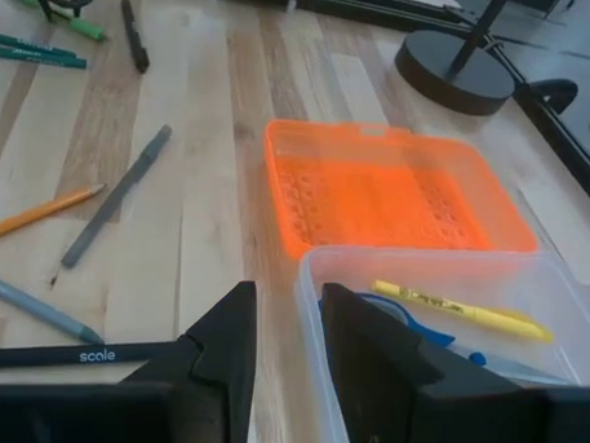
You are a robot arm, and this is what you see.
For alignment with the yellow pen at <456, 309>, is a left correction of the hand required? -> no
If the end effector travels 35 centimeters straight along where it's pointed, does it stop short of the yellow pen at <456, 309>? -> no
